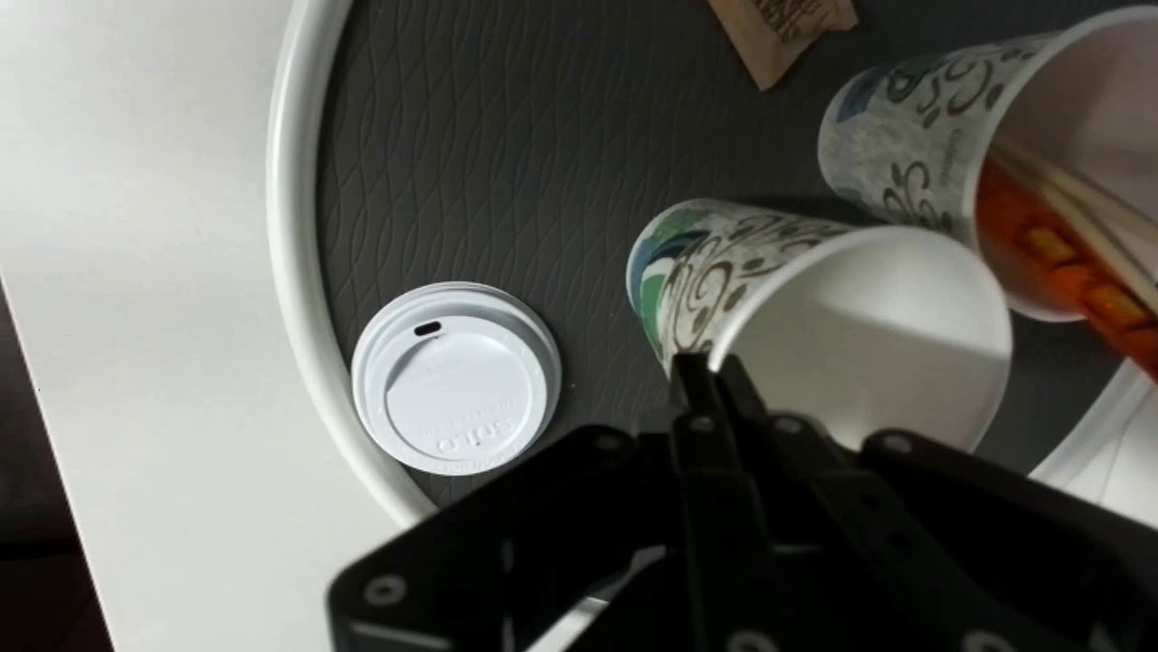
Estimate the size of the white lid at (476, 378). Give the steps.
Actual size: about 9.0 cm
Edge pixels: (352, 378), (560, 378)
Apparent size = 560 - 352 = 208 px
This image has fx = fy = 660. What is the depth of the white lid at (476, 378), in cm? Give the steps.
Depth = focal length * actual size / apparent size = 660 * 9.0 / 208 = 28.6 cm
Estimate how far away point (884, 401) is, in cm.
20.1
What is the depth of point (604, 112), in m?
0.272
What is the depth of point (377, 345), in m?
0.277
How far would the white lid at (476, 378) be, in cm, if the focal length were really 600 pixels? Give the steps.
Depth = focal length * actual size / apparent size = 600 * 9.0 / 208 = 26.0 cm
